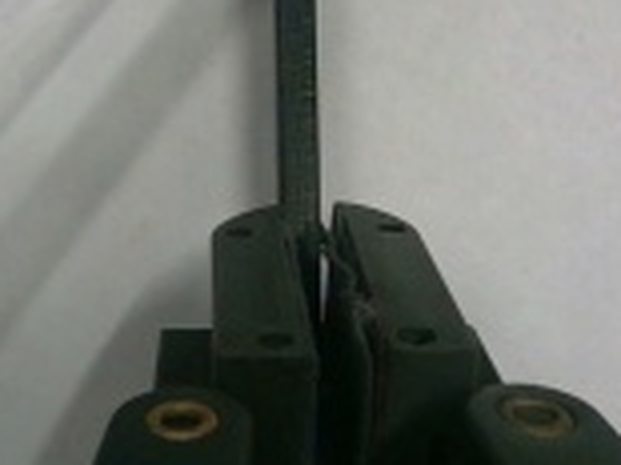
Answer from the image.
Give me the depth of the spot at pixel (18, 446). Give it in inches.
I'd say 4.2 inches.

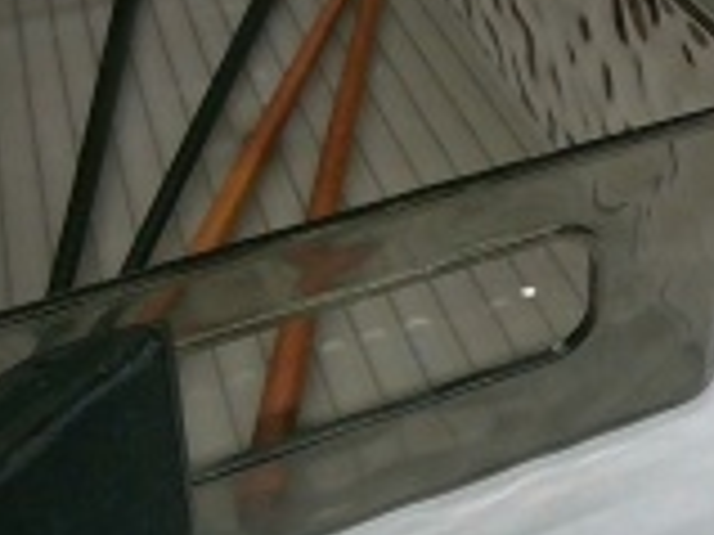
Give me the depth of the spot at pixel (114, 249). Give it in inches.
I'd say 10.5 inches.

